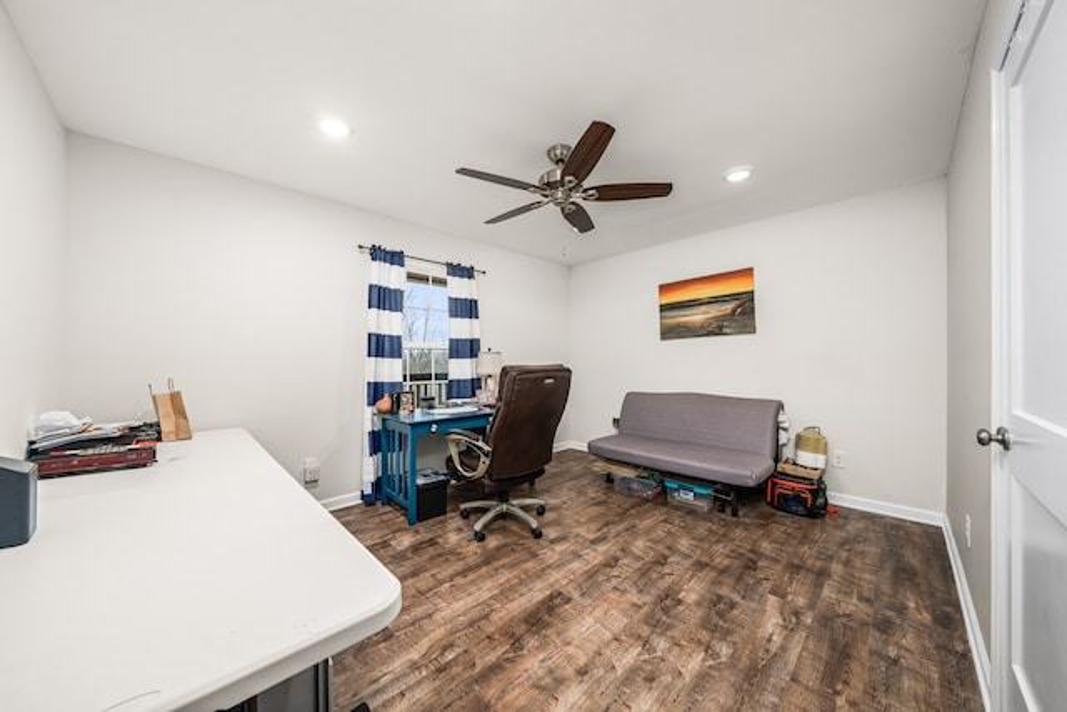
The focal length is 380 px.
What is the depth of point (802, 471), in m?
2.888
